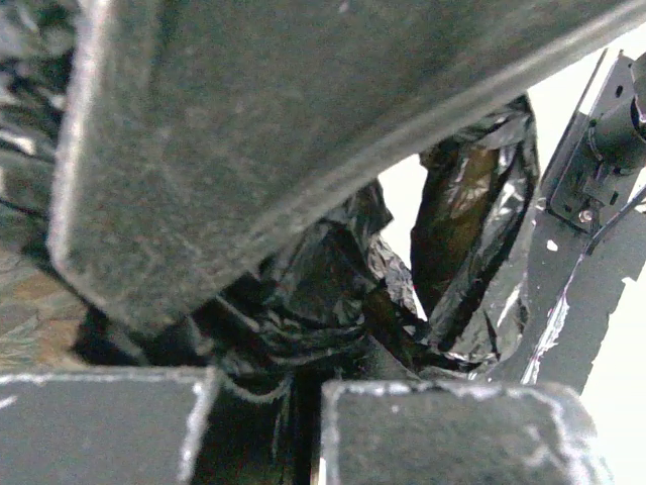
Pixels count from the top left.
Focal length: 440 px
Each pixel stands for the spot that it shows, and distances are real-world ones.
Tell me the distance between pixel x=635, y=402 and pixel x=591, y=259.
Around 136 millimeters
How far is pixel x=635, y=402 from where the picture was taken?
Around 381 millimeters
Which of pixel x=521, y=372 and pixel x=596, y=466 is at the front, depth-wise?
Pixel x=596, y=466
